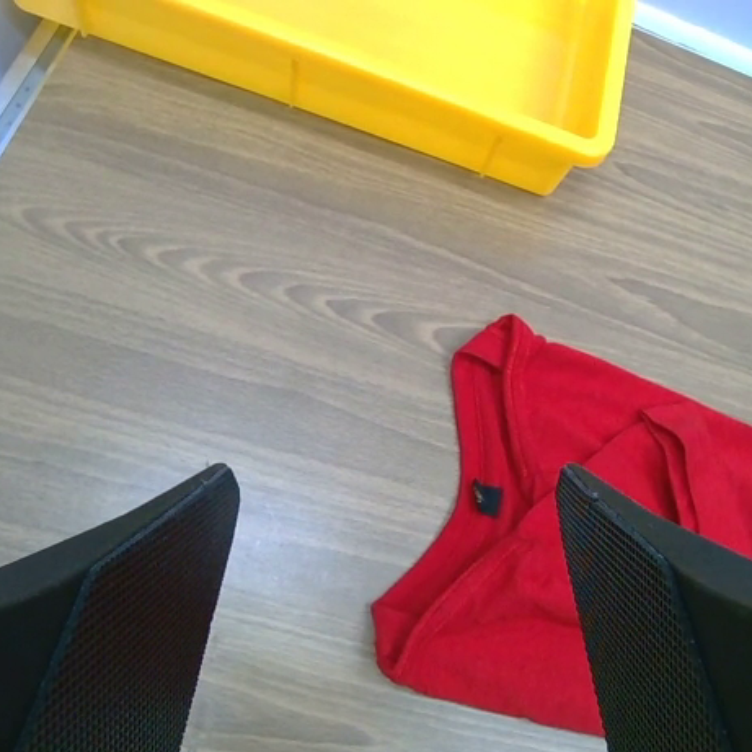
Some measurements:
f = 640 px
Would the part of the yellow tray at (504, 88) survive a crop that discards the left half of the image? yes
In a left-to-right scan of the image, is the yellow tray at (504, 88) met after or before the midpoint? after
